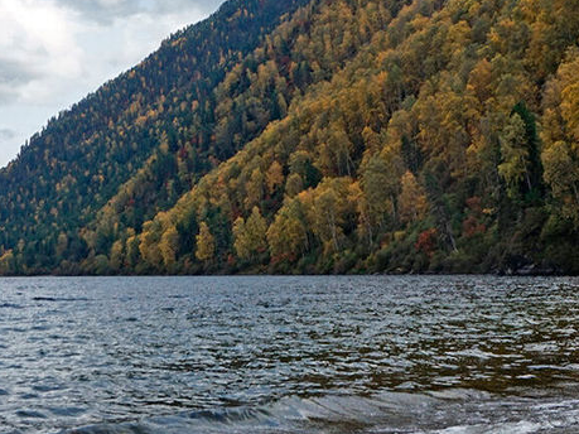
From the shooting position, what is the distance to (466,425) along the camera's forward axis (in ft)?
69.2

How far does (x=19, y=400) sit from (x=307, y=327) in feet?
80.6

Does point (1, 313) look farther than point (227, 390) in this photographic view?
Yes

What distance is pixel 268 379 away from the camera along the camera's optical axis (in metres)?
28.9

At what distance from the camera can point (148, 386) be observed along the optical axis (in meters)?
27.9

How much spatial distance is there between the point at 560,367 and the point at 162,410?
14480 mm

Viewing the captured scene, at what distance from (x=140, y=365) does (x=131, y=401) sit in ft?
28.0

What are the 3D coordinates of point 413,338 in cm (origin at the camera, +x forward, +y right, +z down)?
(3894, 565, 567)

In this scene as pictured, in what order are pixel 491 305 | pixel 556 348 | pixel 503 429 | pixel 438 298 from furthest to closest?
pixel 438 298, pixel 491 305, pixel 556 348, pixel 503 429

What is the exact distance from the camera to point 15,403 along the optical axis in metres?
24.9

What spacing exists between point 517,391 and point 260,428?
875 centimetres

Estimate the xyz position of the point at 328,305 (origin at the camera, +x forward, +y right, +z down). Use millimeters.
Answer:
(65200, 2848, 7039)

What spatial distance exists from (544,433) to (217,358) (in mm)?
17271

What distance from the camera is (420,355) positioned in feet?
109

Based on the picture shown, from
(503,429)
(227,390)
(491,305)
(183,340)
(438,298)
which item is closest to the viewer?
(503,429)

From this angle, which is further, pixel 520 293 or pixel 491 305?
pixel 520 293

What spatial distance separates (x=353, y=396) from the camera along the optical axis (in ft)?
81.7

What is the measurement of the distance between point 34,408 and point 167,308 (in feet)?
156

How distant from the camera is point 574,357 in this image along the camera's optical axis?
31.7 m

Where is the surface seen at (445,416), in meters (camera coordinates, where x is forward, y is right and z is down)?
(22.30, 4.05, 5.29)

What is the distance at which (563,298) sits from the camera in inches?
2357

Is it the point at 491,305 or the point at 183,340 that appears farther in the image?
the point at 491,305

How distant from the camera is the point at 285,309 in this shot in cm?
6411
